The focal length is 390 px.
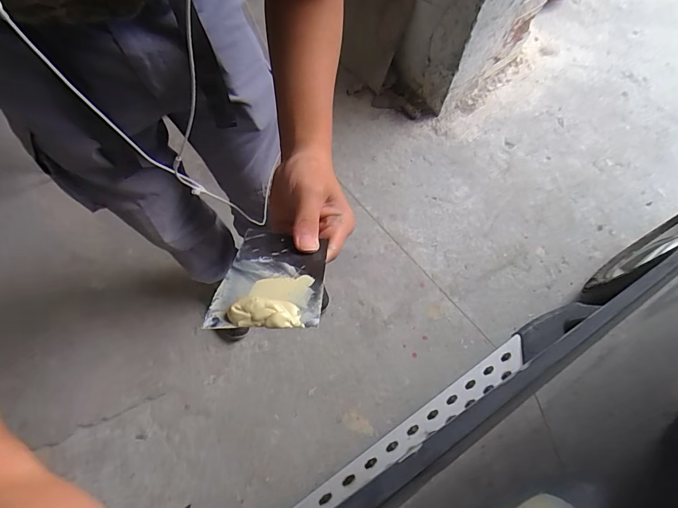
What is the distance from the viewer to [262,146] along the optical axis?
2.255 feet

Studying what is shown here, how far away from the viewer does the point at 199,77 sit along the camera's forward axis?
0.54 m

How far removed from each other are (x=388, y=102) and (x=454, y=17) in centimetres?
37.5

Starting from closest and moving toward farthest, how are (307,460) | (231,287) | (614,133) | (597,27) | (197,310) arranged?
(231,287) → (307,460) → (197,310) → (614,133) → (597,27)

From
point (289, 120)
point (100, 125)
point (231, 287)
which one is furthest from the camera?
point (100, 125)

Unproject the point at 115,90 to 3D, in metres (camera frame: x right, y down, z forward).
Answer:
(-0.294, -0.216, 0.509)

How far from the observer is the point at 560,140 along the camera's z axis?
1.41 m

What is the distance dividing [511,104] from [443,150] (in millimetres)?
361

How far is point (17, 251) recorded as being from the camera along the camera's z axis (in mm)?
1163

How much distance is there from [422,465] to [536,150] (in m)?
1.28

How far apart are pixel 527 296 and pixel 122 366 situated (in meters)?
1.19

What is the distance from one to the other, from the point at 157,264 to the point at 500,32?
1.35 meters

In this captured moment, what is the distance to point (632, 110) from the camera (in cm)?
146.7

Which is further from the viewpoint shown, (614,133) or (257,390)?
(614,133)

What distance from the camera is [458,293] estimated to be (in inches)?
46.48

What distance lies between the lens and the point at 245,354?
1.09 metres

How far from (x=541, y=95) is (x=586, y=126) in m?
0.21

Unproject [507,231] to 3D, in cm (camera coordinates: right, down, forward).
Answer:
(55.5, -7.6, 127.1)

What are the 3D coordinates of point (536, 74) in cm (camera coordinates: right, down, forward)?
(77.9, -71.0, 152.6)

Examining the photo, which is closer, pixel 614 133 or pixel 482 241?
pixel 482 241

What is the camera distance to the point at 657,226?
124.7cm

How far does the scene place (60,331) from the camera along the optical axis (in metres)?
1.07

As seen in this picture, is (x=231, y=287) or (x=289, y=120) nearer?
(x=231, y=287)
